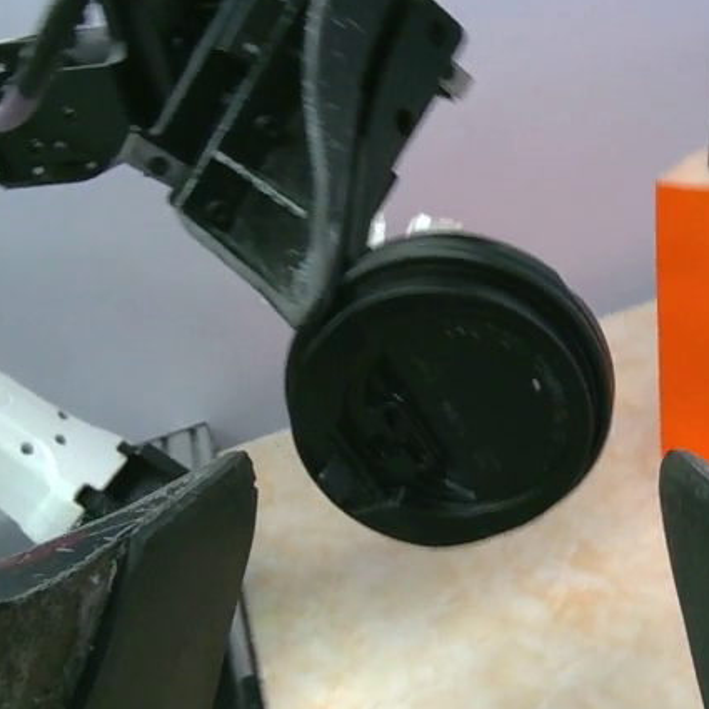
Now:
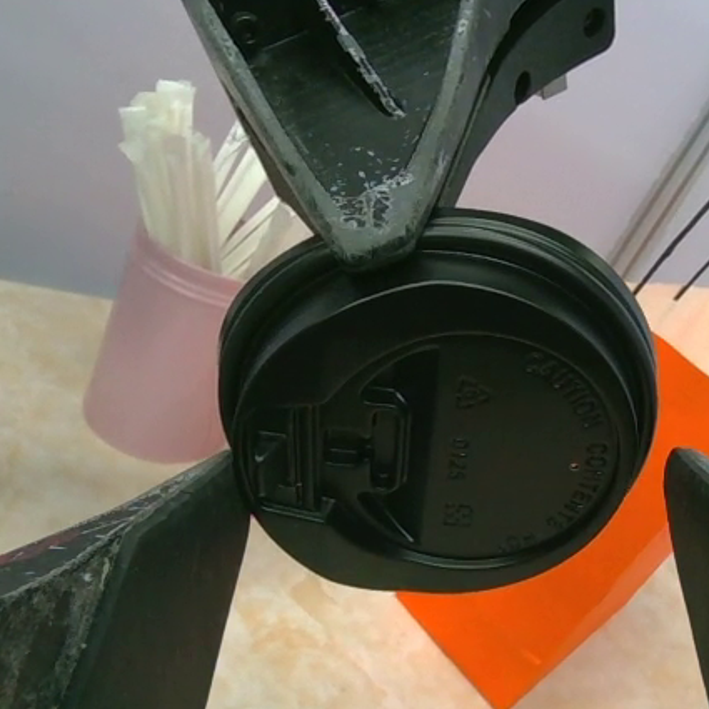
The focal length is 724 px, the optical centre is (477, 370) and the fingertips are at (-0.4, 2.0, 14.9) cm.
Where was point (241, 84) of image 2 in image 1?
[218, 253]
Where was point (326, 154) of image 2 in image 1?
[275, 265]
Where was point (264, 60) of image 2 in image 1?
[238, 222]
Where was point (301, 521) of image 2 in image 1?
[385, 510]
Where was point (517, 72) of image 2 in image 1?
[392, 115]
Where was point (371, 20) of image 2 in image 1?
[287, 151]
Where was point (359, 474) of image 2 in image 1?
[403, 460]
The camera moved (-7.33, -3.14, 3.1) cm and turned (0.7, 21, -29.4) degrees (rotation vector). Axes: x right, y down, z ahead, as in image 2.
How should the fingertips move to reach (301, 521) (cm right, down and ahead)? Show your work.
Same point in image 1: (385, 510)
Lens distortion: small
Without the rotation = (385, 510) rotated by (-0.7, -21, 29.4) degrees = (28, 393)
Parallax in x = 28 - 301 = -273 px
Pixels from centre = 28 - 477 = -449 px
Depth = (focal length · move right - pixels from centre · move ahead) / parallax = (724 · (-7.33) - (-449) · 3.1) / (-273) = (-5306.92 - (-1391.9)) / (-273) = -3915.02 / (-273) = 14.3 cm
Right of the camera = (x - centre x) · depth / focal length = (301 - 477) · 14.3 / 724 = -3.5 cm
Down from the camera = (y - centre y) · depth / focal length = (521 - 370) · 14.3 / 724 = 3.0 cm
From the fingertips = (right, down, depth) - fingertips = (-3.5, 3.0, 14.3) - (-0.4, 2.0, 14.9) = (-3.1, 1.0, -0.6) cm
Is that point where the fingertips would close? maybe
